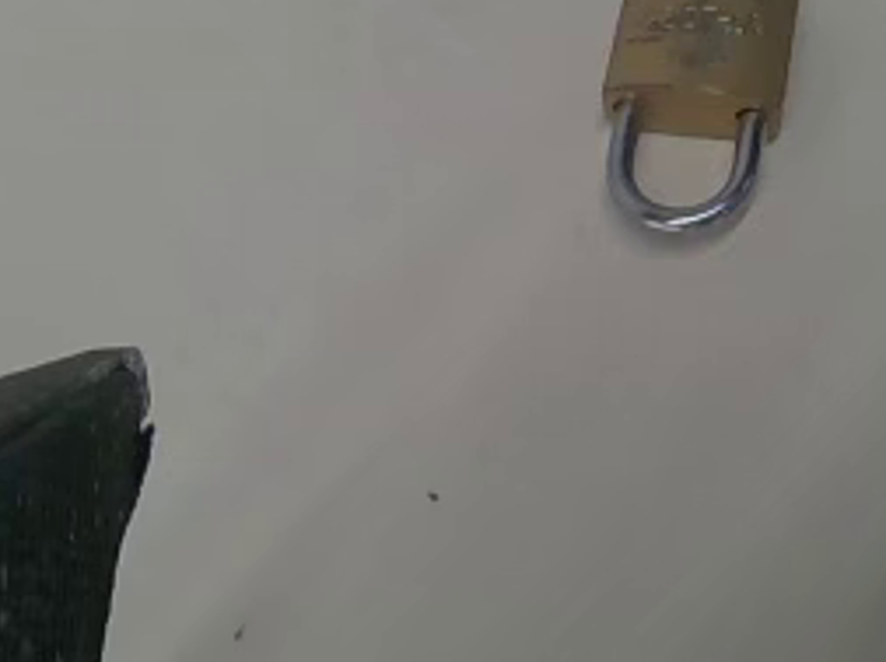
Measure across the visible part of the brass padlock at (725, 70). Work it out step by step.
Actual size ≈ 2.2 cm
Endpoints: (615, 49), (786, 83)
Size in pixels = √((786 - 615)² + (83 - 49)²) = 174 px
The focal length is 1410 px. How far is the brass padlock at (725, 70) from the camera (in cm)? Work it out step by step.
Depth = focal length · actual size / size in pixels = 1410 · 2.2 / 174 = 17.8 cm
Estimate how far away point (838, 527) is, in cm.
15.0
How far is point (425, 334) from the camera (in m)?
0.175
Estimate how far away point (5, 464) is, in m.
0.076
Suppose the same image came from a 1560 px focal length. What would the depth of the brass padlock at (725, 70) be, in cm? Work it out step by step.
Depth = focal length · actual size / size in pixels = 1560 · 2.2 / 174 = 19.7 cm
